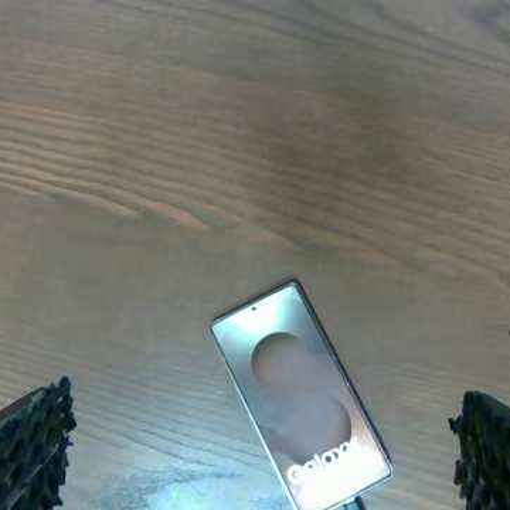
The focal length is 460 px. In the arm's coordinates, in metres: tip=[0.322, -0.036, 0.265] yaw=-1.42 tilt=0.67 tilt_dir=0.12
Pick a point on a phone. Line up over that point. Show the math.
Phone: pixel (325, 448)
Going straight down, the gripper lands at: (263, 371)
Gap right in the image ≈ 0.047 m
Gap up in the image ≈ -0.056 m
Image right, in the arm's axes = (cos(yaw), sin(yaw)) = (cos(-1.42), sin(-1.42)) = (0.150, -0.989)
Image up, in the arm's axes = (-sin(yaw), cos(yaw)) = (0.989, 0.150)
Move = gap right × image right + gap up × image up = 0.047 × (0.150, -0.989) + (-0.056) × (0.989, 0.150) = (-0.048, -0.055) m
New position = tip + move = (0.322, -0.036) + (-0.048, -0.055) = (0.274, -0.091) m
Distance to move = √((-0.048)² + (-0.055)²) = 0.073 m
Lined up already (within 0.02 m)? 0.073 ≥ 0.02, so no
